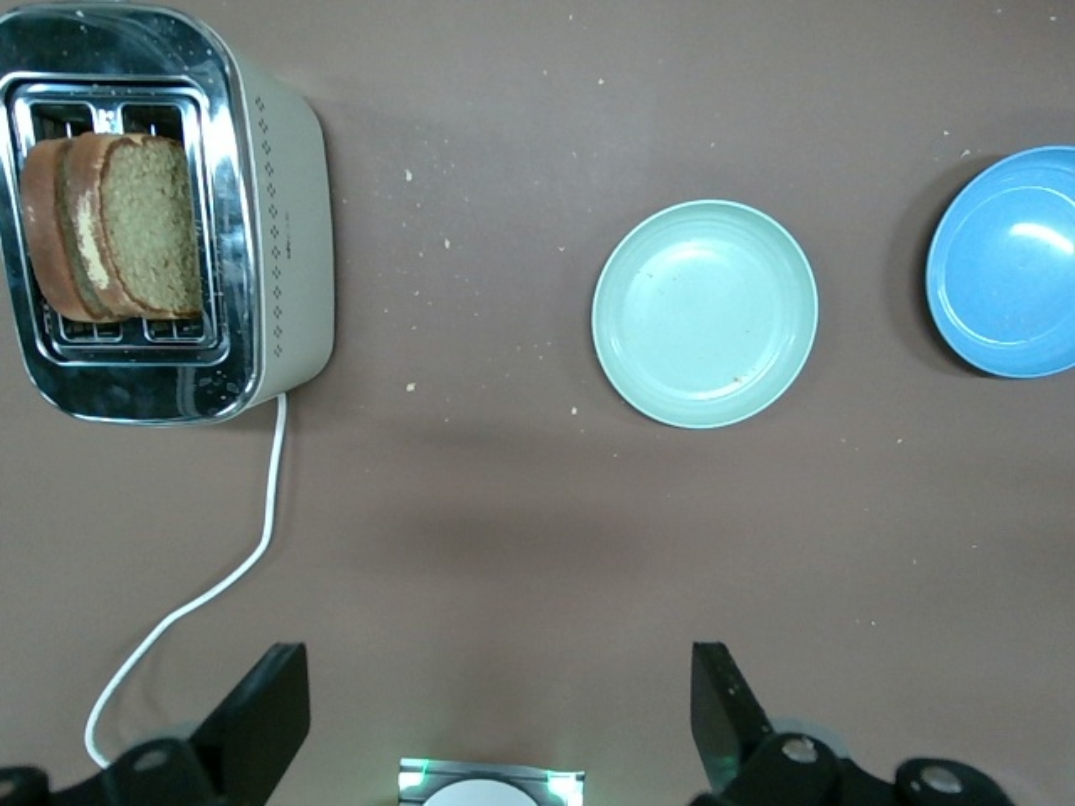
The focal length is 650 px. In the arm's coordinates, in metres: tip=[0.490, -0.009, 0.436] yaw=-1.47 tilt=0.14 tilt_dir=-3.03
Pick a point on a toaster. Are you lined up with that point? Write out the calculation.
Toaster: pixel (84, 66)
Going straight down, the gripper lands at: (530, 366)
Gap right in the picture ≈ -0.249 m
Gap up in the picture ≈ 0.211 m
Picture right, in the arm's axes = (cos(yaw), sin(yaw)) = (cos(-1.47), sin(-1.47)) = (0.101, -0.995)
Picture up, in the arm's axes = (-sin(yaw), cos(yaw)) = (0.995, 0.101)
Move = gap right × picture right + gap up × picture up = -0.249 × (0.101, -0.995) + 0.211 × (0.995, 0.101) = (0.185, 0.269) m
Goal = tip + move = (0.490, -0.009) + (0.185, 0.269) = (0.675, 0.260) m
Length of the move = √(0.185² + 0.269²) = 0.326 m
Lined up (within 0.02 m)? 0.326 ≥ 0.02, so no
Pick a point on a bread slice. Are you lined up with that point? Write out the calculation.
Bread slice: pixel (128, 180)
Going straight down, the gripper lands at: (530, 366)
Gap right in the picture ≈ -0.221 m
Gap up in the picture ≈ 0.146 m
Picture right, in the arm's axes = (cos(yaw), sin(yaw)) = (cos(-1.47), sin(-1.47)) = (0.101, -0.995)
Picture up, in the arm's axes = (-sin(yaw), cos(yaw)) = (0.995, 0.101)
Move = gap right × picture right + gap up × picture up = -0.221 × (0.101, -0.995) + 0.146 × (0.995, 0.101) = (0.123, 0.235) m
Goal = tip + move = (0.490, -0.009) + (0.123, 0.235) = (0.613, 0.226) m
Length of the move = √(0.123² + 0.235²) = 0.265 m
Lined up (within 0.02 m)? 0.265 ≥ 0.02, so no
